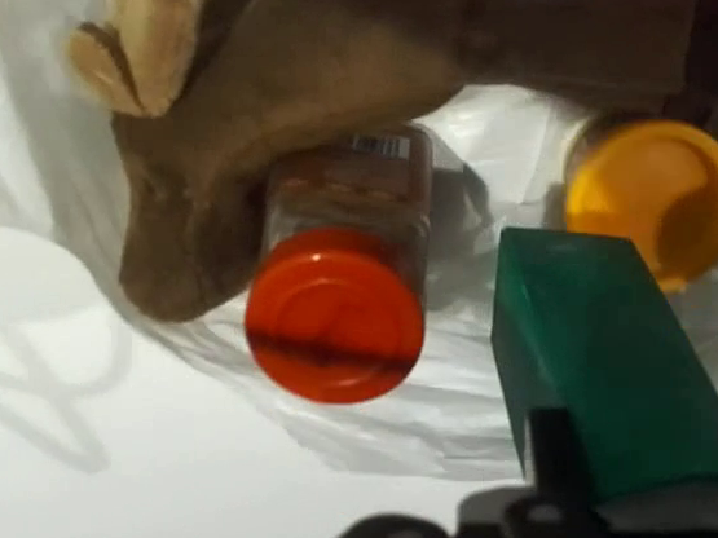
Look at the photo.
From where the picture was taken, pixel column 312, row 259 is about 22.7 centimetres away.
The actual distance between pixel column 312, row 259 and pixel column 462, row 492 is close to 19.6 centimetres.
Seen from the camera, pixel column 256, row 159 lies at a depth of 27.1 centimetres.
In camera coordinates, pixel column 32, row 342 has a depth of 37.1 centimetres.
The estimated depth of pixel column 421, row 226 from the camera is 25.5 centimetres.
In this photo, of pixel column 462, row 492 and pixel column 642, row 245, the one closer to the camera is pixel column 642, row 245.
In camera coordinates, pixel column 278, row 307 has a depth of 23.2 centimetres.
